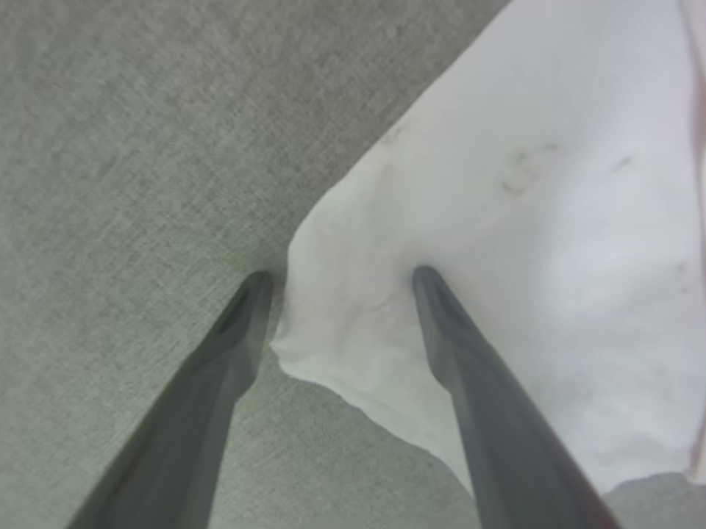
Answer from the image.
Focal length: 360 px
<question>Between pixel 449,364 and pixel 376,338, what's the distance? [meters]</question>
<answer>0.030 m</answer>
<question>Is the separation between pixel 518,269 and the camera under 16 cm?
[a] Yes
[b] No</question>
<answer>a</answer>
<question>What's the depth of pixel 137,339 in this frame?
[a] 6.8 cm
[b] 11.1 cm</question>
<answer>b</answer>
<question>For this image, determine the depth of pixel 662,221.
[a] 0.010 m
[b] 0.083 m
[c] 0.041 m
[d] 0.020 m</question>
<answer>b</answer>
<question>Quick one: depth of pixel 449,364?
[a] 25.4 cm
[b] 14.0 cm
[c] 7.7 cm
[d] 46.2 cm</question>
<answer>c</answer>
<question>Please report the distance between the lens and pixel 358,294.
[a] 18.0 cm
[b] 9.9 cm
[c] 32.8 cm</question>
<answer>b</answer>
